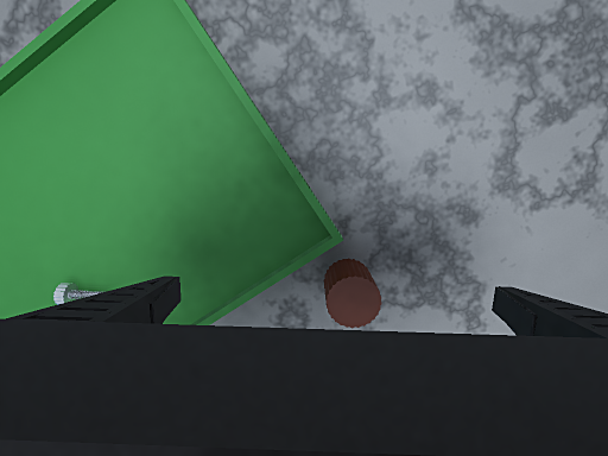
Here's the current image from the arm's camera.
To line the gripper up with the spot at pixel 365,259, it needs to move 2.0 centimetres right.
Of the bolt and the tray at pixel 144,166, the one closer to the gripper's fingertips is the tray.
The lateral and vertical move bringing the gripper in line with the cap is 1.0 centimetres right and 1.7 centimetres down.
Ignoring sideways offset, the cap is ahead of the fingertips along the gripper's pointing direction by 3.9 centimetres.
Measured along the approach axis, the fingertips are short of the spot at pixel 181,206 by 6.4 centimetres.
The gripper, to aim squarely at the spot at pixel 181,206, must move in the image up.
